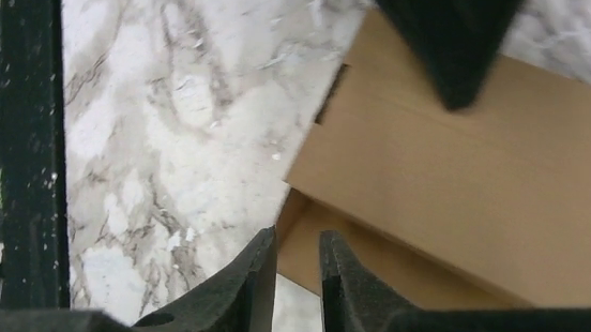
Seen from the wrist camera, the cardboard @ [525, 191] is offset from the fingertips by 9.1 centimeters right.
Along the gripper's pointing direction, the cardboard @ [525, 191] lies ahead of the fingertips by 2.3 centimeters.
